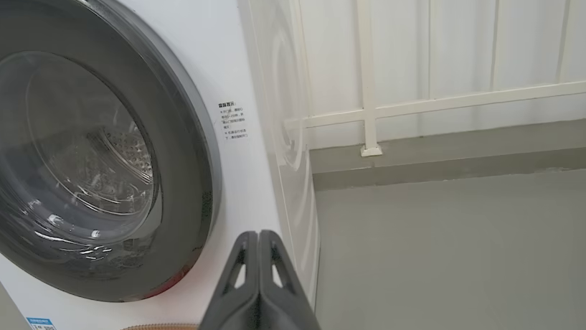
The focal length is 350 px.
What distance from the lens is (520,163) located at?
1223 millimetres

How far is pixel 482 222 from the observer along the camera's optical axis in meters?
0.97

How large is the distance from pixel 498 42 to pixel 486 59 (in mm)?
65

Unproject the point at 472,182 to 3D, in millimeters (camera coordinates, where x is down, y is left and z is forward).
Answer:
(57, -559, 1188)

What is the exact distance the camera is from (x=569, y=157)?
1.21 metres

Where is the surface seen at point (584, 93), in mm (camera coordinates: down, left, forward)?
(-231, -941, 1252)

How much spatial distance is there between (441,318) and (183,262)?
0.51 metres

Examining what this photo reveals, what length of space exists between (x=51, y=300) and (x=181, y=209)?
0.41 metres

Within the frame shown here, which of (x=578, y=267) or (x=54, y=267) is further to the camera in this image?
(x=578, y=267)

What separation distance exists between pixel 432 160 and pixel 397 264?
0.50 meters

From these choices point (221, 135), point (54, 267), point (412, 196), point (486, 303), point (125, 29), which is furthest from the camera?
point (412, 196)

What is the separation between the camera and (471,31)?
1.23 metres

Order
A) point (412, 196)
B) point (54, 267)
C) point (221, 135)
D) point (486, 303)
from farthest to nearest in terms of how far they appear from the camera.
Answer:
point (412, 196), point (486, 303), point (54, 267), point (221, 135)

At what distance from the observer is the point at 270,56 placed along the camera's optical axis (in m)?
0.50

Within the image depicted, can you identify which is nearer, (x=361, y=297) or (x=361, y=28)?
(x=361, y=297)

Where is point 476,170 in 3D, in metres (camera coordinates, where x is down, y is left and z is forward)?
(0.019, -0.593, 1.235)

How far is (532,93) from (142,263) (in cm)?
131.9

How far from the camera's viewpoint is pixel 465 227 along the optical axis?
95.4 cm

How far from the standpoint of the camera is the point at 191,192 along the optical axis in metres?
0.42

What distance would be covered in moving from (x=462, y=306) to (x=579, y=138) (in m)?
0.87

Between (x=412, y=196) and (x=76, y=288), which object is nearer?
(x=76, y=288)

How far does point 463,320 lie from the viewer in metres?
0.68

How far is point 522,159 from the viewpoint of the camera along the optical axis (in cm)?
122.3
